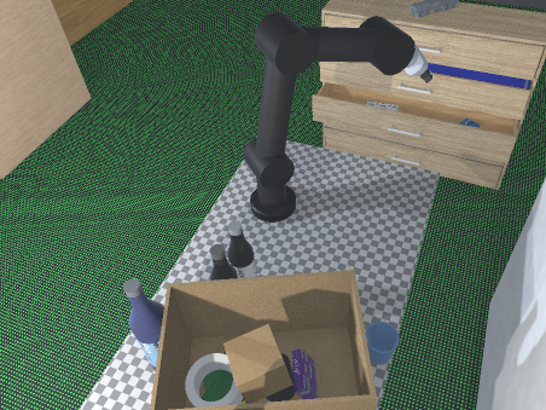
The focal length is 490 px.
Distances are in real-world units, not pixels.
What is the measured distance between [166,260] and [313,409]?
4.480ft

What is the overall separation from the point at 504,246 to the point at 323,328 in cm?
120.2

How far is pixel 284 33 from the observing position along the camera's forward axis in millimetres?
1026

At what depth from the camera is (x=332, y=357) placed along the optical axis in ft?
3.62

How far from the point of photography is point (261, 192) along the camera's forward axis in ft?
4.45

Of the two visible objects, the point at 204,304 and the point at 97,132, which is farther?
the point at 97,132

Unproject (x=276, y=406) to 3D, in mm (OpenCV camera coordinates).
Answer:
(5, 336, 830)

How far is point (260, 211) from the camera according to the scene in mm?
1378

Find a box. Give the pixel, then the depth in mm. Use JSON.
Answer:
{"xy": [257, 364], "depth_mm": 867}

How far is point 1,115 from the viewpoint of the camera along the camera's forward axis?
8.001 ft

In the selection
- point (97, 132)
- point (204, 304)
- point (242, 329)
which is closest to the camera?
point (204, 304)

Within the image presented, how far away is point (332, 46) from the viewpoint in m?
1.08

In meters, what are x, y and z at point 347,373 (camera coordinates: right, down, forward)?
(0.162, 0.365, 1.078)

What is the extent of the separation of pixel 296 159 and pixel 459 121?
0.93 meters

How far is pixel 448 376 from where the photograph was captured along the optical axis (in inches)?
65.60

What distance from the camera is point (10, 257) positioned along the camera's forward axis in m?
2.19

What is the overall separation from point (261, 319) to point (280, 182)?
0.37 meters
